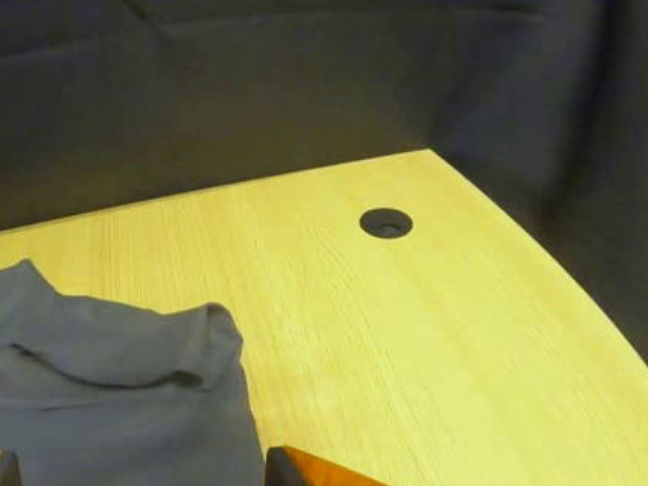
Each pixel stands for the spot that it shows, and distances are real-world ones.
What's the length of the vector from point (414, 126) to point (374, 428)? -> 16.6 in
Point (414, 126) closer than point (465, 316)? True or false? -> false
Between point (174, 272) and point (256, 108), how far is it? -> 8.2 in
